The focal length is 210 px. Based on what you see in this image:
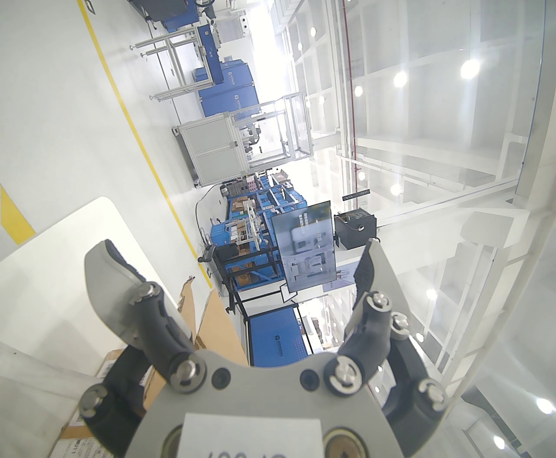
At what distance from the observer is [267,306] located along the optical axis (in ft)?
12.93

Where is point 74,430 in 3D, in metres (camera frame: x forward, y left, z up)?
(0.237, 0.254, -0.263)

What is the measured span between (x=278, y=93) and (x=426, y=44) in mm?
5121

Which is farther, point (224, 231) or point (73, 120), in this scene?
point (224, 231)

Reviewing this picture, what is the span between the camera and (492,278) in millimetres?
2982

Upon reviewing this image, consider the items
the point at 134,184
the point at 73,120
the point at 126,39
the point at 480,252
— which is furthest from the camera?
the point at 480,252

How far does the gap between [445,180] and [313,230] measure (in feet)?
11.26

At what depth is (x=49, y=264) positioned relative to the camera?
0.925 feet

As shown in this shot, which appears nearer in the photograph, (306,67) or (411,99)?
(411,99)

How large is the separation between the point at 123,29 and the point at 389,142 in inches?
223.18

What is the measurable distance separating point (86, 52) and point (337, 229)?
3854 millimetres

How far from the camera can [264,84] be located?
7.54m

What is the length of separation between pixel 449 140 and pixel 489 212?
5.061 feet

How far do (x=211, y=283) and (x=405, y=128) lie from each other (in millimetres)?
5351

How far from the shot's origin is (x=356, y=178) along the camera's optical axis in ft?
22.03

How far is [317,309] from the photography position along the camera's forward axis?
5.93 metres

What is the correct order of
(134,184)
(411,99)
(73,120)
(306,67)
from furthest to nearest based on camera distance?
(306,67)
(411,99)
(134,184)
(73,120)

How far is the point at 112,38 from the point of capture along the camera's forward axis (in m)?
1.75

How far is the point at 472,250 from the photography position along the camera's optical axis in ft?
11.86

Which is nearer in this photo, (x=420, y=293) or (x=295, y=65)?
(x=420, y=293)

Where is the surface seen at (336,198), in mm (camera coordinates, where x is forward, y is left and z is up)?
(7245, -2489, 1177)

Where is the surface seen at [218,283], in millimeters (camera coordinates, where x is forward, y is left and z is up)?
(3141, 711, -778)

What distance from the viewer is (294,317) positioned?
387.8cm
